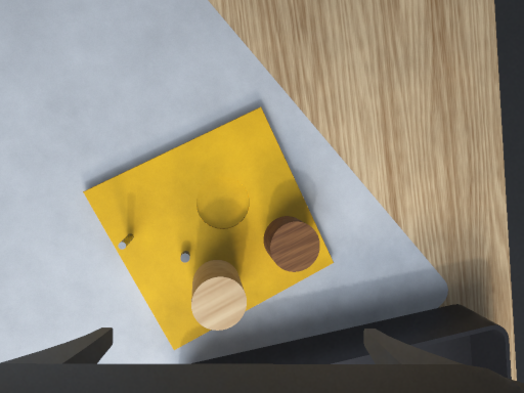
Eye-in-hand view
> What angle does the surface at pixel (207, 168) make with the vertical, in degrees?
roughly 90°
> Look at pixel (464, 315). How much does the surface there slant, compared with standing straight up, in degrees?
roughly 0°
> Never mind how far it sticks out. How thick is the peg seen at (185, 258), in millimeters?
roughly 8 mm
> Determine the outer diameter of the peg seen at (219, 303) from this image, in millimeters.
roughly 44 mm
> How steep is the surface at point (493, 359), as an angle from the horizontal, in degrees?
roughly 90°
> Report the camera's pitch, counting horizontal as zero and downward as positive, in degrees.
roughly 79°
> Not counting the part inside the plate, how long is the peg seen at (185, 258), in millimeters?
roughly 10 mm
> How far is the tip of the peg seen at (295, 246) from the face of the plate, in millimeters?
roughly 33 mm
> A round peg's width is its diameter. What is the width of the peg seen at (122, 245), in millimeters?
roughly 6 mm
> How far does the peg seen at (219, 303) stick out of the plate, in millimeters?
roughly 51 mm
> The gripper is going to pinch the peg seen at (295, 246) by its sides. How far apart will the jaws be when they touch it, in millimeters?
roughly 44 mm
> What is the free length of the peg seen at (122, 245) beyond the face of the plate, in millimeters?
roughly 35 mm
